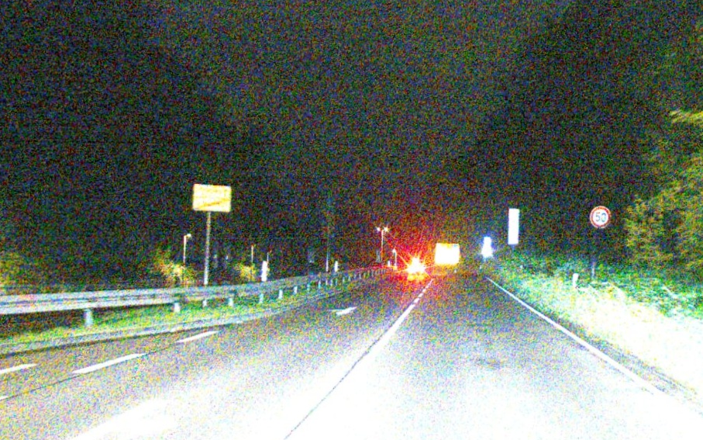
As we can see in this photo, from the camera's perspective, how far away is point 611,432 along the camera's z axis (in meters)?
10.8

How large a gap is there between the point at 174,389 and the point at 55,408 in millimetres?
1989

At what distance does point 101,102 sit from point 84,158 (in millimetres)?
2938

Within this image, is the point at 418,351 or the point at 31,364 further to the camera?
the point at 418,351

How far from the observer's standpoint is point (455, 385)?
48.8 feet

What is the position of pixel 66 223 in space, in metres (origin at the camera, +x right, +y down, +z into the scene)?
(-13.67, 0.15, 62.45)

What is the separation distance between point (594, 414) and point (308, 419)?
279cm

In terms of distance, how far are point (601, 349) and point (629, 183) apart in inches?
525

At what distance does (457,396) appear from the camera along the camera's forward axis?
13662 millimetres

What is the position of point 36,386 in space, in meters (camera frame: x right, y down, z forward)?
(-3.76, 1.91, 15.56)

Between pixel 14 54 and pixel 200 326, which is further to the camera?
pixel 14 54

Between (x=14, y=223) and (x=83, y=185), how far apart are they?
46.6 ft

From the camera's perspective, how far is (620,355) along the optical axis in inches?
761

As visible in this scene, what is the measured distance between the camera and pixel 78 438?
427 inches

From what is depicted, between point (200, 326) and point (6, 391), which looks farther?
point (200, 326)

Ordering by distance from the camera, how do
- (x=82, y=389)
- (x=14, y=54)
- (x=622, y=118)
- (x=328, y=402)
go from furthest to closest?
(x=14, y=54)
(x=622, y=118)
(x=82, y=389)
(x=328, y=402)

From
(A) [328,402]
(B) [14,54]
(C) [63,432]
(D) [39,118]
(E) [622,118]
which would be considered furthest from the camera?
(B) [14,54]

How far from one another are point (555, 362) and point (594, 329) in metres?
6.59

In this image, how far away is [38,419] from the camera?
39.9 feet

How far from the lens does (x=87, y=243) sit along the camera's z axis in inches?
2660

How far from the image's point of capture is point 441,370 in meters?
16.7

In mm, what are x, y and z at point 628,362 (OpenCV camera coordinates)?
(4030, 1983, 17932)

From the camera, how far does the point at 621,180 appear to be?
38.2 m
